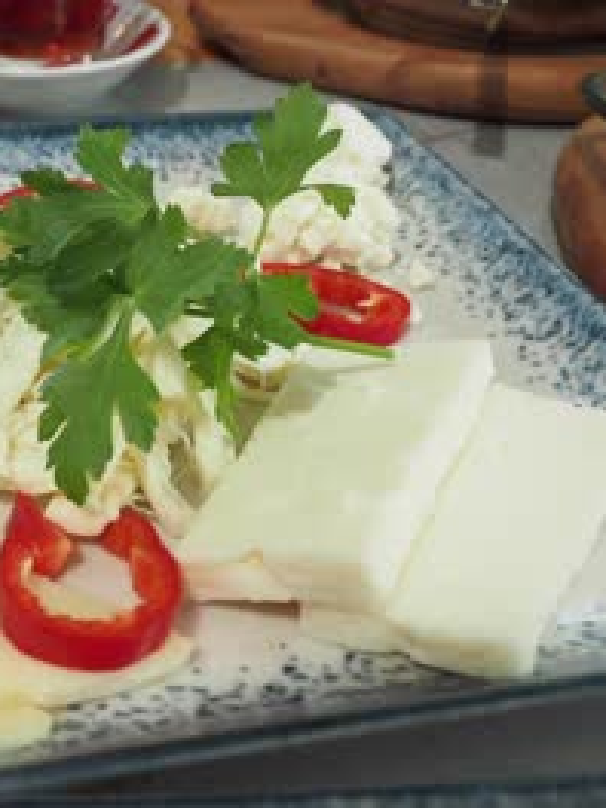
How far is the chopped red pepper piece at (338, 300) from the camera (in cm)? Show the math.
Edge pixels: (263, 269), (411, 302)
Actual size ≈ 4.0 cm
Size in pixels = √((411 - 263)² + (302 - 269)²) = 152 px
Focal length ≈ 1700 px
Distance from the camera = focal length × actual size / size in pixels = 1700 × 4.0 / 152 = 44.7 cm
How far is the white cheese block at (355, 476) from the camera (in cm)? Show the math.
Edge pixels: (195, 598), (489, 344)
Actual size ≈ 8.4 cm
Size in pixels = √((489 - 195)² + (598 - 344)²) = 389 px
Distance from the camera = focal length × actual size / size in pixels = 1700 × 8.4 / 389 = 36.7 cm
